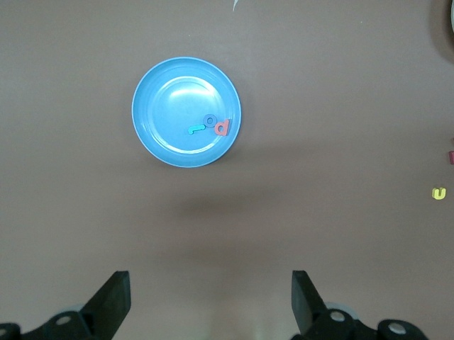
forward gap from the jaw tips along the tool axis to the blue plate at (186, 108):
36.6 cm
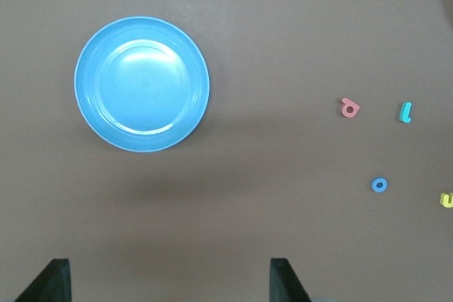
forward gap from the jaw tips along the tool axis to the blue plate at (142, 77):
36.2 cm
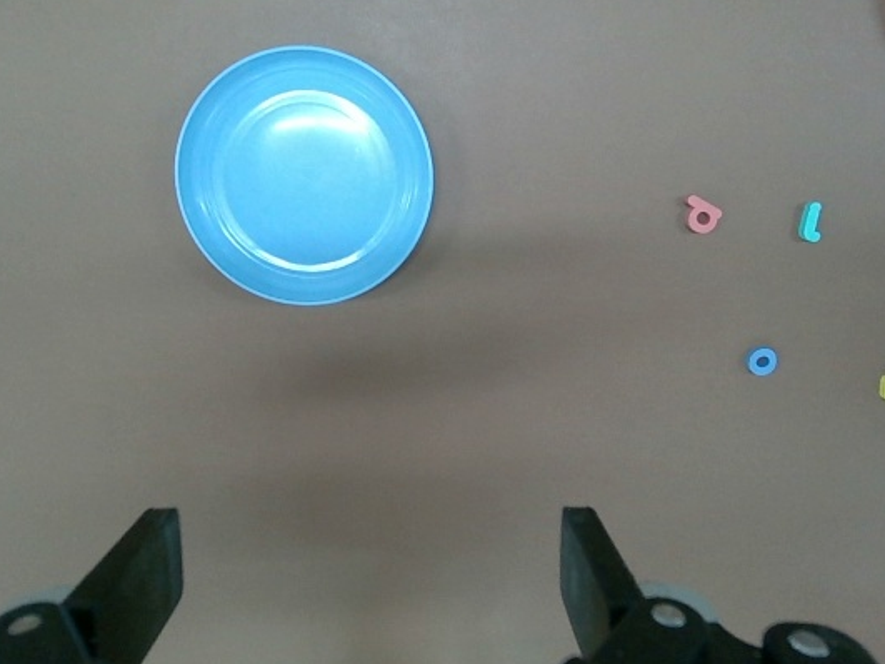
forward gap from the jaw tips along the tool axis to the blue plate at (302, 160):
36.0 cm
